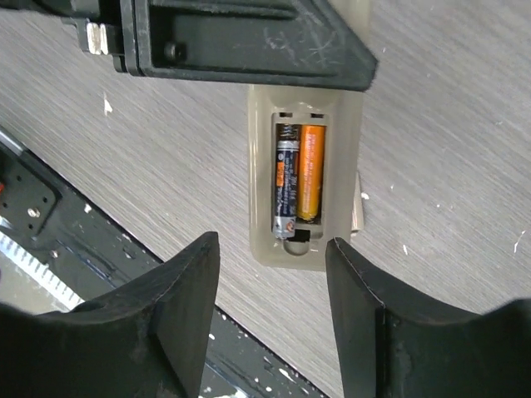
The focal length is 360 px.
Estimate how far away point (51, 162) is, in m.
0.41
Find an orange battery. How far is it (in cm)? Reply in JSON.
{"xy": [312, 141], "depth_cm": 15.0}
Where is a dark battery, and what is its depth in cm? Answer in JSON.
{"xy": [288, 131], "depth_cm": 15.1}
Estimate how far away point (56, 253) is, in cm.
41.8
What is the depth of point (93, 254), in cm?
41.3
